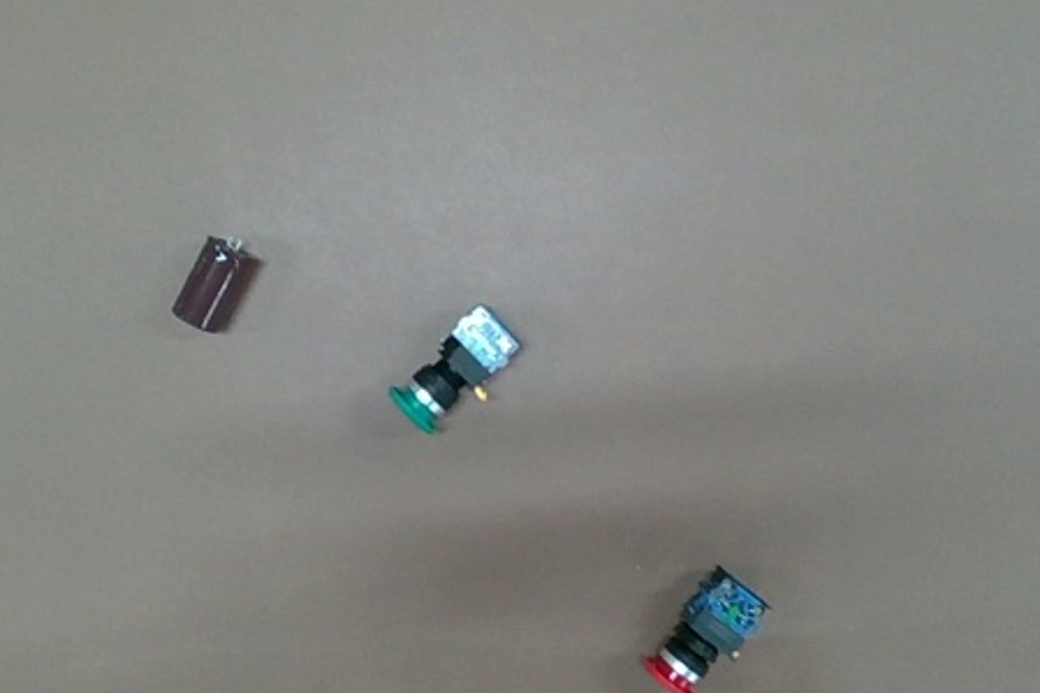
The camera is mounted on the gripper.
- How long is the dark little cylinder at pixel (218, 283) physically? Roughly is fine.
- 2 inches
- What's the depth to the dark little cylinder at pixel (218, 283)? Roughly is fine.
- 21 inches
